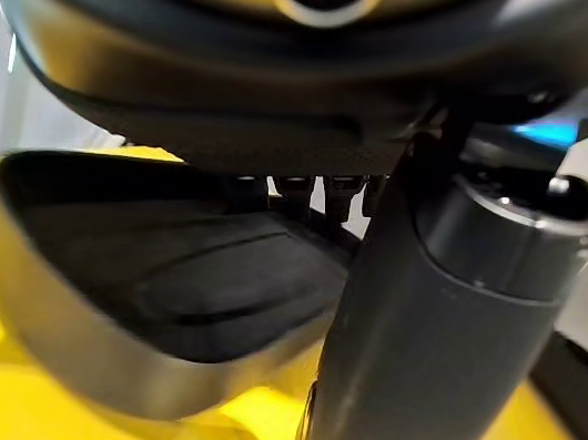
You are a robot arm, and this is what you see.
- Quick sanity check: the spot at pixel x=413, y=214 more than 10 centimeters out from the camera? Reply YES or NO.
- NO
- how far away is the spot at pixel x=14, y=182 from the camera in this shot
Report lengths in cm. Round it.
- 13 centimeters
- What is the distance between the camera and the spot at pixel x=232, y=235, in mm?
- 181 millimeters
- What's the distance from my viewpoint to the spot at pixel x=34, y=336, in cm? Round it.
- 10 centimeters
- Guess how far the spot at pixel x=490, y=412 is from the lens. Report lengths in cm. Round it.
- 6 centimeters
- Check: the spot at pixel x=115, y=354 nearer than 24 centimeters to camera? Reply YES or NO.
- YES
